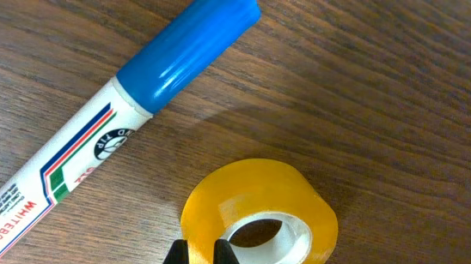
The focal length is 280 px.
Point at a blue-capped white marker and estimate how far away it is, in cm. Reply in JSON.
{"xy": [214, 21], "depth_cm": 6.8}
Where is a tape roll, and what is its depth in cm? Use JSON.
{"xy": [256, 189], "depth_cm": 9.0}
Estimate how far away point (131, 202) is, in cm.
10.4
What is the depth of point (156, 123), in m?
0.092
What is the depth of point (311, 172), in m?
0.110
